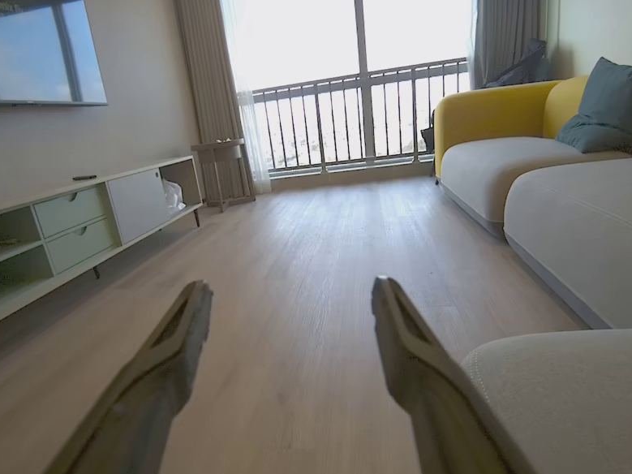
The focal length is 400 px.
i need the depth for point <586, 109>
A: 169 centimeters
B: 303 centimeters
C: 94 centimeters
D: 543 centimeters
Answer:
A: 169 centimeters
Length of the straight line joining point <256, 32> and point <549, 79>?
A: 135 centimeters
B: 232 centimeters
C: 402 centimeters
Answer:
B: 232 centimeters
Point <427, 105> nearer to the lens than point <575, 295>?
A: No
B: Yes
Answer:
A: No
how far away is point <575, 295> from point <463, 114>
A: 171 centimeters
B: 90 centimeters
Answer:
A: 171 centimeters
quick q: point <549, 79> under 200 centimeters from the cam?
A: Yes
B: No
Answer:
B: No
